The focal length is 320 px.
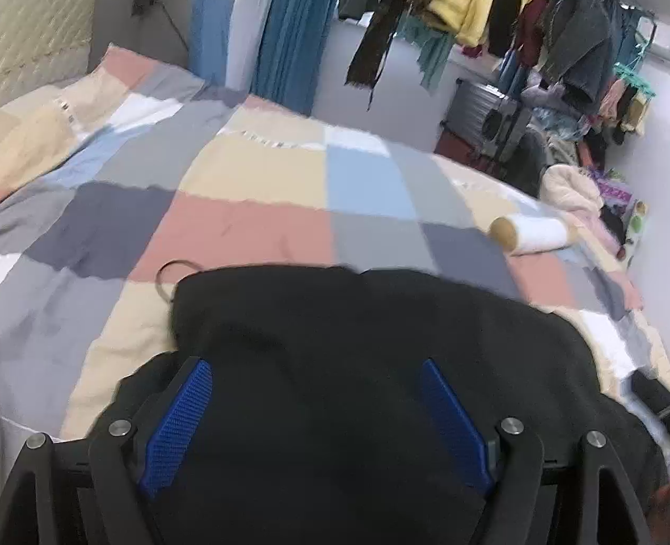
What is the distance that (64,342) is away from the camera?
21.7 centimetres

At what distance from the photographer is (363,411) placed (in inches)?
6.80

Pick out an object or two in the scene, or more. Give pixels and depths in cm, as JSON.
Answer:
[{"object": "patchwork bed", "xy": [237, 198], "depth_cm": 46.4}, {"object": "big black garment", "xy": [374, 325], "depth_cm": 21.0}]

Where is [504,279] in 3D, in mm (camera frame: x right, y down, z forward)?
(290, 12, 503)

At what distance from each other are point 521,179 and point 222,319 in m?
2.073

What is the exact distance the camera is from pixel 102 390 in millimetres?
208

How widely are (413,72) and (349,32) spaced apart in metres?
0.524

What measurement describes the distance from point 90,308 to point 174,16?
4.496ft

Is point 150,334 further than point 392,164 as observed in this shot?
No

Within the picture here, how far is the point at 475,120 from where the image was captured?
1757 millimetres

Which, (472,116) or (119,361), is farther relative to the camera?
(472,116)

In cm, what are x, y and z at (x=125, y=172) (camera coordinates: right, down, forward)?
(-33.3, -16.1, 42.4)

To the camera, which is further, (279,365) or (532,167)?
(532,167)

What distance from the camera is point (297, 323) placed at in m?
0.207

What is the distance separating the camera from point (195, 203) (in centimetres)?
42.4

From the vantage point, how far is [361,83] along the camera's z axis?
127.3cm

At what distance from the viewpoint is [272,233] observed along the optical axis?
43.5 cm

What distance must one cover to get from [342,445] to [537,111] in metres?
2.365
